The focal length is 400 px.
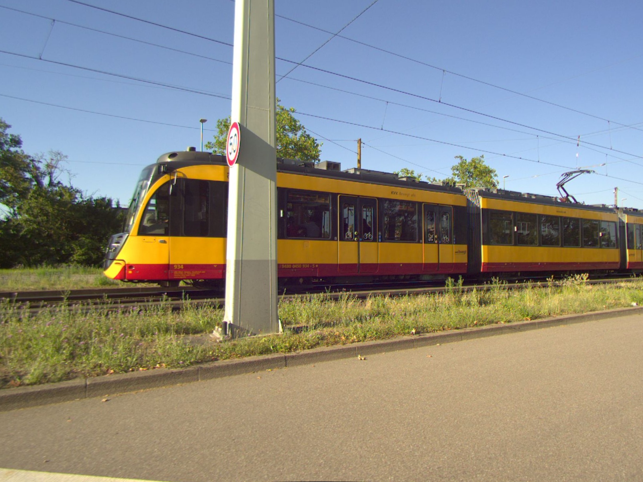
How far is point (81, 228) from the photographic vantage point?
31122 mm

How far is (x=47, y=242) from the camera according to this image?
30510 millimetres

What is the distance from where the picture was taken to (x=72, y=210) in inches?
1232

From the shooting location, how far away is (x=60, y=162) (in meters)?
32.8

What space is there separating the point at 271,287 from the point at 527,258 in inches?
594

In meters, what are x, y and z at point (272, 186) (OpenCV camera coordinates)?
(-0.70, -0.74, 5.65)

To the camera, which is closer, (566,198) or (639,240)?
(566,198)

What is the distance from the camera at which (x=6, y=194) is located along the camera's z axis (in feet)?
97.7

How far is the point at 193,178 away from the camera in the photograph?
10.00 meters

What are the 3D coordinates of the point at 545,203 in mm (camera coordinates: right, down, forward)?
(10200, -1625, 17944)

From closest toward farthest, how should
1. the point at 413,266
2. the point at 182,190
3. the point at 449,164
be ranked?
the point at 182,190 < the point at 413,266 < the point at 449,164

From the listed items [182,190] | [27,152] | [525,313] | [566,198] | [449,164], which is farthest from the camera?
[449,164]

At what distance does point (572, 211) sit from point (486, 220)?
21.2ft

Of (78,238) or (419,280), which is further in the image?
(78,238)

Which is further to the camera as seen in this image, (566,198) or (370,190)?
(566,198)

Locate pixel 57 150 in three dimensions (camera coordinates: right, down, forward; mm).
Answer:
(-21680, -7201, 32673)

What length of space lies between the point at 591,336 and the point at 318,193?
26.9 ft

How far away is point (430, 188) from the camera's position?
1409 centimetres

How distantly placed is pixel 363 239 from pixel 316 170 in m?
2.57

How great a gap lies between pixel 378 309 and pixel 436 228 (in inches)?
345

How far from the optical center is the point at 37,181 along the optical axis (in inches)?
1132

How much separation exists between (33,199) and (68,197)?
2.24 metres

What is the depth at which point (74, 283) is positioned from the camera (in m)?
10.8
